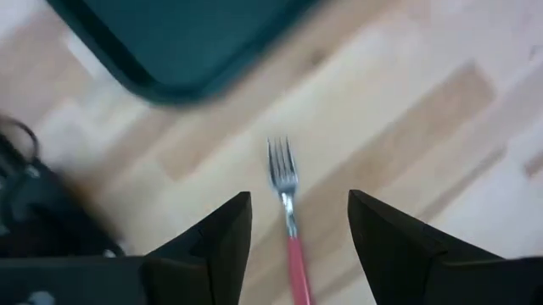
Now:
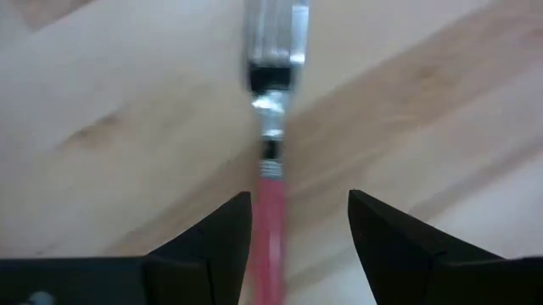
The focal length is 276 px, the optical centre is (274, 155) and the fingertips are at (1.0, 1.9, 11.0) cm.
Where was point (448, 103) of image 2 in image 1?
[385, 178]
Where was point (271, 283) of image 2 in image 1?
[306, 303]
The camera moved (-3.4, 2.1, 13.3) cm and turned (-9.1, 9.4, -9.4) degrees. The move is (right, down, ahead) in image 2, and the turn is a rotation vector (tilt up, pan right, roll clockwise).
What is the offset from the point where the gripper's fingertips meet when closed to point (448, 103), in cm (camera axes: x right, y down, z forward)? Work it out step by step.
Match in image 1: (385, 178)
Lens distortion: small
Without the rotation = (385, 178) rotated by (9.1, -9.4, 9.4) degrees = (334, 147)
Disparity in x = 334 - 448 = -114 px
Pixels from centre = 334 - 274 = 60 px
Depth = (focal length · move right - pixels from centre · move ahead) / disparity = (276 · (-3.4) - 60 · 13.3) / (-114) = (-938.4 - 798) / (-114) = -1736.4 / (-114) = 15.2 cm
Right of the camera ≈ 9.7 cm
Down from the camera ≈ -2.9 cm
From the fingertips = (right, down, depth) - fingertips = (9.7, -2.9, 15.2) - (1.0, 1.9, 11.0) = (8.7, -4.8, 4.2) cm
If I closed now, would that point be between the fingertips? no
